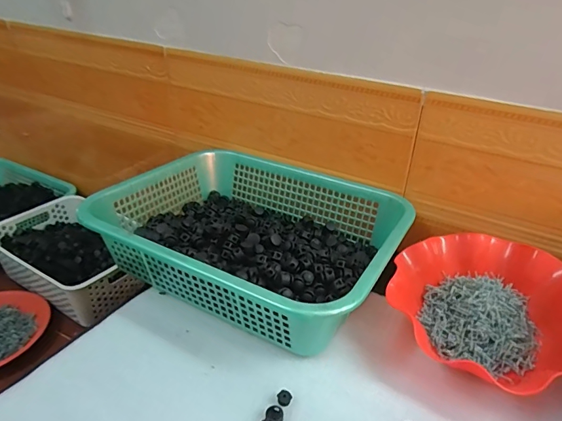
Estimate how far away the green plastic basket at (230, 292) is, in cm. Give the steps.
Opposite edges: (98, 190), (353, 311)
Real span ~ 39.4 cm
Span in pixels = sqrt((353 - 98)**2 + (311 - 190)**2) = 282 px
Focal length ~ 400 px
Depth = focal length * real span / span in pixels = 400 * 39.4 / 282 = 55.9 cm
